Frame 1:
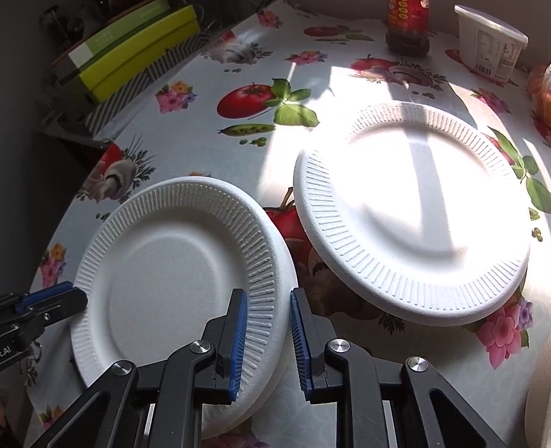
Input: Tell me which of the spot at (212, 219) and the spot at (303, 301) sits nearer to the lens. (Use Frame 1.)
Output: the spot at (303, 301)
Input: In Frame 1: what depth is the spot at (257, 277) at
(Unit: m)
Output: ~0.133 m
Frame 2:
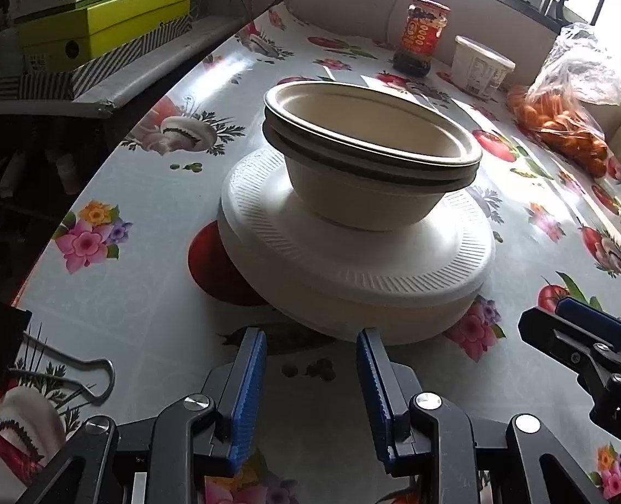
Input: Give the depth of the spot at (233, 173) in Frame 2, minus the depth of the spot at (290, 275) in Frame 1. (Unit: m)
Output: 0.079 m
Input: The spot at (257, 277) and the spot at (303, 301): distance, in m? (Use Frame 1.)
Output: ~0.033 m
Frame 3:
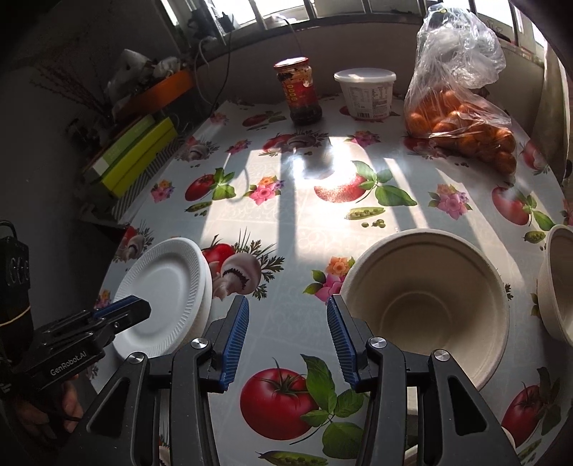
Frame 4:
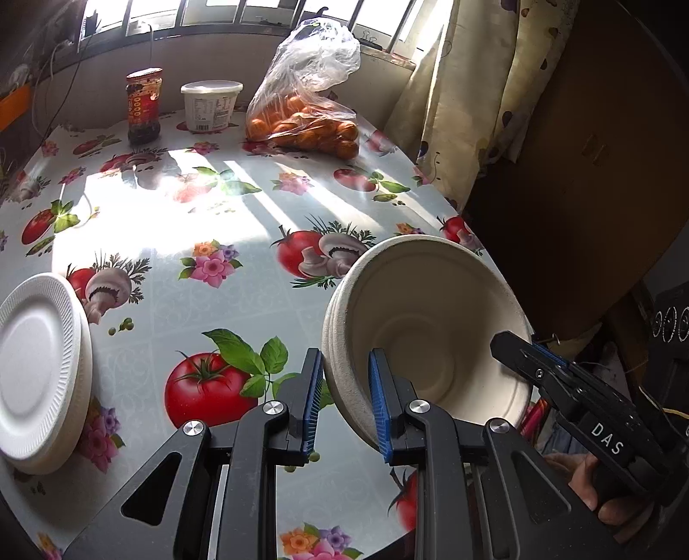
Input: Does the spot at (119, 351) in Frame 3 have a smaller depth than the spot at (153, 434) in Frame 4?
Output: no
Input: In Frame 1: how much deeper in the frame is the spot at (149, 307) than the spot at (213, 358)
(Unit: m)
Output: ~0.074 m
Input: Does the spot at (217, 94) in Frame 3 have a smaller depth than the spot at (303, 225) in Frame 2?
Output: no
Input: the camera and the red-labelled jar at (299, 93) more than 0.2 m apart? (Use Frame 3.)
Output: yes
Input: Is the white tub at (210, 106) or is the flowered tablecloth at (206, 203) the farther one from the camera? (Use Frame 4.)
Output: the white tub
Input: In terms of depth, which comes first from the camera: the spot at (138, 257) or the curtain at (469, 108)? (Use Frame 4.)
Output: the spot at (138, 257)
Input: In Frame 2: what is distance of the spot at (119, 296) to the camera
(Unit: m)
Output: ~0.162 m
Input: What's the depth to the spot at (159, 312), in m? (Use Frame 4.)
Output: ~0.177 m
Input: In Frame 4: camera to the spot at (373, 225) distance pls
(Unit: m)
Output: ~0.324 m
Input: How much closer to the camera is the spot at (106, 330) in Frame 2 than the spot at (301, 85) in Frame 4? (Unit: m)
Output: 0.197 m
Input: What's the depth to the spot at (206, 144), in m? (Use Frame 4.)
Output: ~0.348 m
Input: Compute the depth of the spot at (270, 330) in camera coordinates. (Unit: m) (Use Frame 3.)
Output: ~0.190 m
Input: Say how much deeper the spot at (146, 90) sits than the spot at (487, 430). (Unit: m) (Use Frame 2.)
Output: ~0.303 m
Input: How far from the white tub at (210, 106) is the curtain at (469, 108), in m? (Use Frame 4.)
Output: ~0.523 m
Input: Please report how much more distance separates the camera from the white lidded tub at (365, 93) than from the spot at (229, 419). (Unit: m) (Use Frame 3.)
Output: ~0.152 m
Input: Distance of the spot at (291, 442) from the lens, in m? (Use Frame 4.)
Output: ~0.068 m
